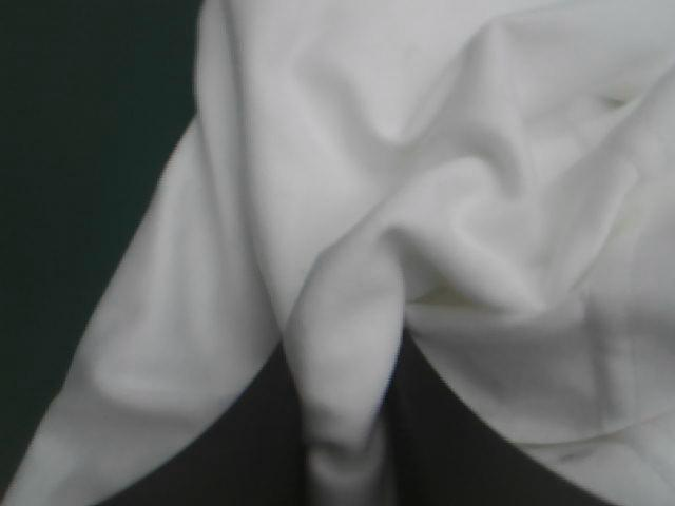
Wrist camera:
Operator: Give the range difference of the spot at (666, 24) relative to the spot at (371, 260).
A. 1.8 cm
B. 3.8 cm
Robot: B.
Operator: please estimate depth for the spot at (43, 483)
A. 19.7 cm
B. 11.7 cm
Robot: B.
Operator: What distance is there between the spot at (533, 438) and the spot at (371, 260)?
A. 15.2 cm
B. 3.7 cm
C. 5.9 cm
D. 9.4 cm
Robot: C.
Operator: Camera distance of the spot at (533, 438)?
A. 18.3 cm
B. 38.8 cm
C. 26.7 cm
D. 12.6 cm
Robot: D.
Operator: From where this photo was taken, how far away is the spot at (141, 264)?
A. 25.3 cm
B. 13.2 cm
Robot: B.
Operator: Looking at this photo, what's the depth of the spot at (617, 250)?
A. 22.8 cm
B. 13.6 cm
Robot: B.
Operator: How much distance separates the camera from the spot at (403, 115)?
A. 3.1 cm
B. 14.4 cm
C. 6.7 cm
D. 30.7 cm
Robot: B.
